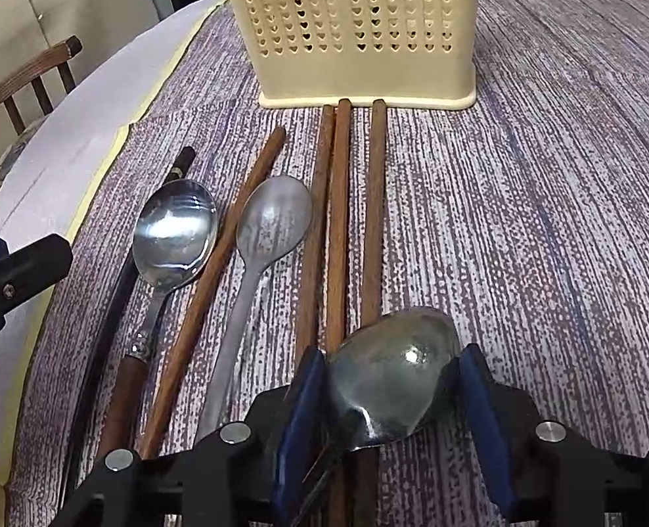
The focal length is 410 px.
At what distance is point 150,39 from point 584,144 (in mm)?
461

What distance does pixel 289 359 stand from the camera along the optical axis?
0.138m

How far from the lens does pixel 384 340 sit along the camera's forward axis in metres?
0.116

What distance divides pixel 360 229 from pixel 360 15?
0.356ft

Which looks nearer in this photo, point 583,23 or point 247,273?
point 247,273

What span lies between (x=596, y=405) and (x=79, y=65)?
1078mm

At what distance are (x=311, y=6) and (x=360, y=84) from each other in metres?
0.053

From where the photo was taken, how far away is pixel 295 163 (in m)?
0.197

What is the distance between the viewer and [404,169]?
181 mm

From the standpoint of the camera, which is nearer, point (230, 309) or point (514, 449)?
point (514, 449)

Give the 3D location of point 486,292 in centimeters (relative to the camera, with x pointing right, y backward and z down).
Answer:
(5.8, -13.7, 1.1)

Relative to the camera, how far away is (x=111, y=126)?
0.912 feet

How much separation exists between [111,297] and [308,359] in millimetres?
114

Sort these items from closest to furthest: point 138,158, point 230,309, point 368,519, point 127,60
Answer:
point 368,519, point 230,309, point 138,158, point 127,60

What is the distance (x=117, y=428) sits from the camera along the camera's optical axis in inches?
5.14

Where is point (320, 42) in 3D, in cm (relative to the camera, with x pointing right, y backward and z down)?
(-0.6, -19.3, -11.7)

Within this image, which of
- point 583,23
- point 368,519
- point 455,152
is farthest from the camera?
point 583,23

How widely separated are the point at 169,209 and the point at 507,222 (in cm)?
14.2

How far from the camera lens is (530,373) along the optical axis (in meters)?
0.115

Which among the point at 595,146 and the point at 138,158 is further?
the point at 138,158

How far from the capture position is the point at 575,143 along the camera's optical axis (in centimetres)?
17.2

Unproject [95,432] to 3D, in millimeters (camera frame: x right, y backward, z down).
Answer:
(-95, -134, 67)

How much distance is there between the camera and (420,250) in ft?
0.502
